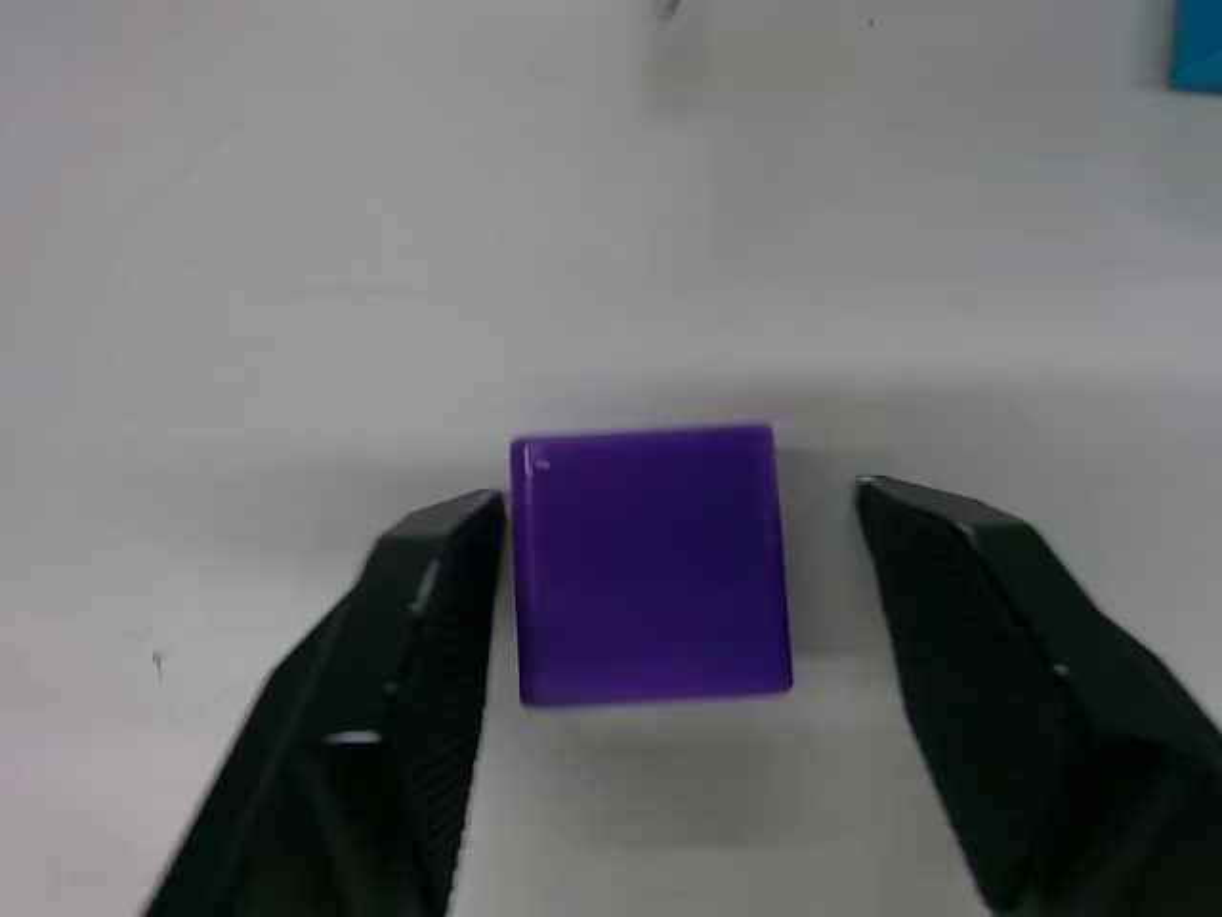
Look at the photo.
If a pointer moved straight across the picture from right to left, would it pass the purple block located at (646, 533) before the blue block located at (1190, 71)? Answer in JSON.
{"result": "no"}

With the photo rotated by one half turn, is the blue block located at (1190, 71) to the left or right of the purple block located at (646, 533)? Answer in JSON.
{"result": "left"}

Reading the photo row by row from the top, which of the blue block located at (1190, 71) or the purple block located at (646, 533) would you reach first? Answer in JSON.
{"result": "the blue block"}

